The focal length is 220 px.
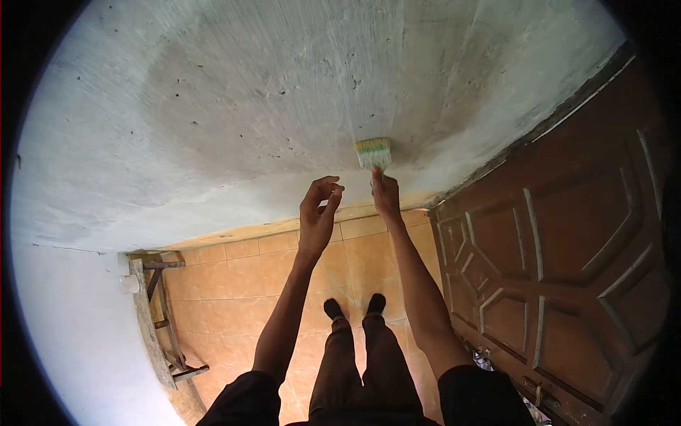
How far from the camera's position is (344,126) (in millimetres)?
351

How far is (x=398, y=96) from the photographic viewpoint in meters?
0.282

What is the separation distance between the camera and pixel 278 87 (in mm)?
229

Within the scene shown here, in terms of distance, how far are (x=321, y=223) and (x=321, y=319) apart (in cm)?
117.6

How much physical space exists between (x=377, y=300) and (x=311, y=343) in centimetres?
55.3

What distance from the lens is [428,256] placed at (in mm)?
1333

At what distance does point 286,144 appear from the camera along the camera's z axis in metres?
0.380

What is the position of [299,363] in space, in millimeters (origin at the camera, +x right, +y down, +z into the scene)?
(-342, 1046, 1335)

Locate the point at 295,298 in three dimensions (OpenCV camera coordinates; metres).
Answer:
(-0.088, 0.135, 0.360)

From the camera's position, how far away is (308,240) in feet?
1.198

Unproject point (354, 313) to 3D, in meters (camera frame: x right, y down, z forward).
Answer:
(0.057, 0.598, 1.330)

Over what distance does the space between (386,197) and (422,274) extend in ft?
0.592

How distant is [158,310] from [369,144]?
6.838ft

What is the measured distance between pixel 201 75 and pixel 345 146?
30.8 centimetres

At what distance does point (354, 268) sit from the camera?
55.24 inches

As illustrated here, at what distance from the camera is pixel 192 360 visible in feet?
4.537

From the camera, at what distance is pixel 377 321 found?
3.980 ft

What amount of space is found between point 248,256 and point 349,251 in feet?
2.382
